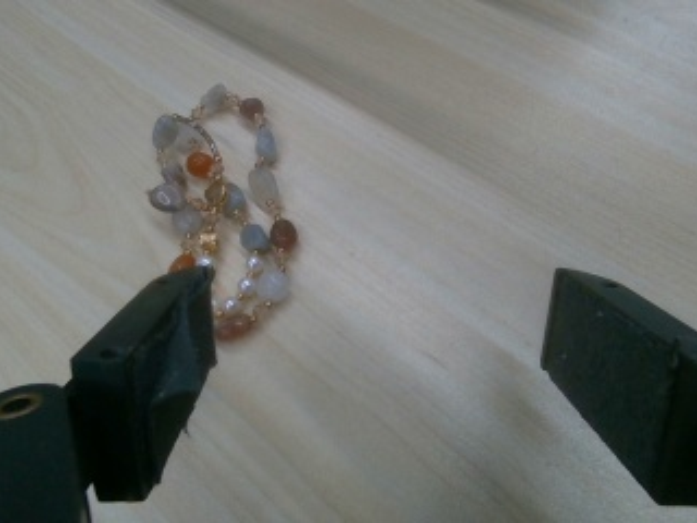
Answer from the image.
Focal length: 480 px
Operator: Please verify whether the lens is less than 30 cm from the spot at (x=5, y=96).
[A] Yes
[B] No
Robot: A
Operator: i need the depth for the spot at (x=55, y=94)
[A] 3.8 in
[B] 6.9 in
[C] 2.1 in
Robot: B
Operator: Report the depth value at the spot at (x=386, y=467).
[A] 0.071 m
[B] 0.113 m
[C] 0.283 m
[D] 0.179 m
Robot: B
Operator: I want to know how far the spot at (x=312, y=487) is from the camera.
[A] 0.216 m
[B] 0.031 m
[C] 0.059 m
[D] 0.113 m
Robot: D
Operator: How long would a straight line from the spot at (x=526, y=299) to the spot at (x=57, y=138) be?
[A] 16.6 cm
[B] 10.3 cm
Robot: A
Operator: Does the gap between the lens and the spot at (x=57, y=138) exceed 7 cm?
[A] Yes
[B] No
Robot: A
